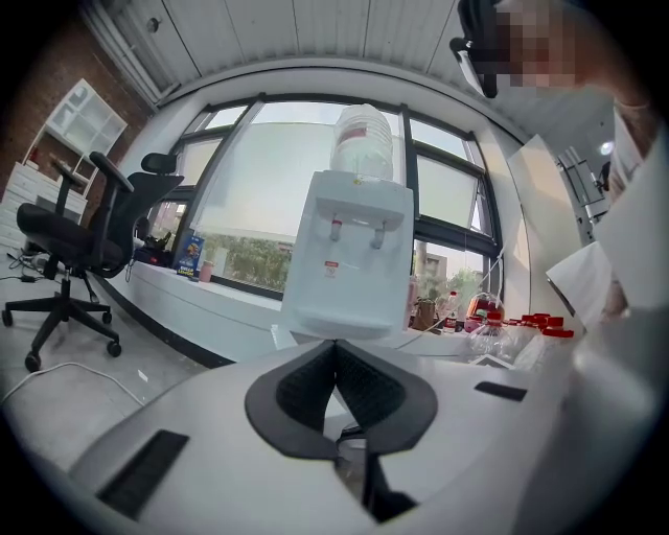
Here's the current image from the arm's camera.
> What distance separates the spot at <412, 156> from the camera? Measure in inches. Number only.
42.4
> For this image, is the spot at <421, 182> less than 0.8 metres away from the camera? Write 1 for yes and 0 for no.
0
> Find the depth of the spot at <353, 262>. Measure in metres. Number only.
0.402
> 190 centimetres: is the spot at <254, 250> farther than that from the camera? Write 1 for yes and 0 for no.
0
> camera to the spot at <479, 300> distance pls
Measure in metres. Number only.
0.776
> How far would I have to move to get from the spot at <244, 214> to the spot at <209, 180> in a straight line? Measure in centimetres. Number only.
54.6
